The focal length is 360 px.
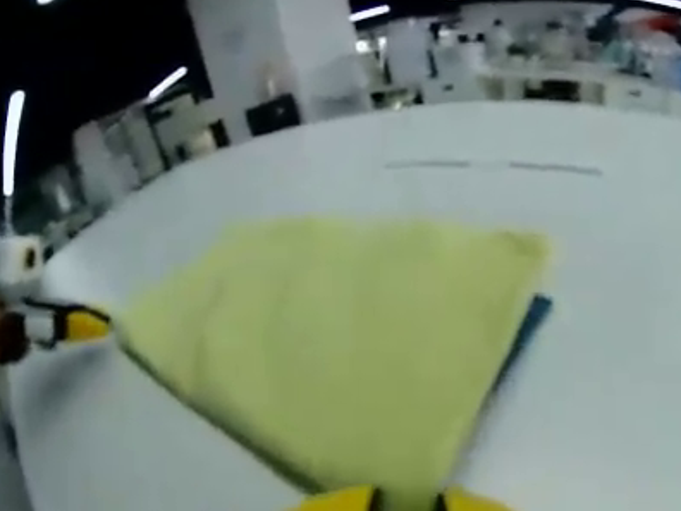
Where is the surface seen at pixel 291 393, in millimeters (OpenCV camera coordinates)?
(-29, 75, 189)

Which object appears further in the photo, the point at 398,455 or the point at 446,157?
the point at 446,157

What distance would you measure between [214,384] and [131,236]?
653mm

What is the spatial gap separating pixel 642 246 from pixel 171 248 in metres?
0.570

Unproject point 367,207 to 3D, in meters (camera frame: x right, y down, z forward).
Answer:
(0.028, -0.053, 0.396)

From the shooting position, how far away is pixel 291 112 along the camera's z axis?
2.573 meters

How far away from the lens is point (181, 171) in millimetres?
1499

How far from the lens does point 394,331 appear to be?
8.05 inches

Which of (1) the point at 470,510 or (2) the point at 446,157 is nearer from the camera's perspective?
(1) the point at 470,510

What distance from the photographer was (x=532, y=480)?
107 mm

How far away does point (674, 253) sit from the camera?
0.190 metres

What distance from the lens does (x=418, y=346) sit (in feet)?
0.614

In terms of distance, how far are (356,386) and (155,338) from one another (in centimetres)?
21.0

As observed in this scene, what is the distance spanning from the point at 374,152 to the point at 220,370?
0.486 metres

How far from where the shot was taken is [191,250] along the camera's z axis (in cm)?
46.3

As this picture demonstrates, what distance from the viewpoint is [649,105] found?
1.406 meters

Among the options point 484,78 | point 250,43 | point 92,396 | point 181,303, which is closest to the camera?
point 92,396
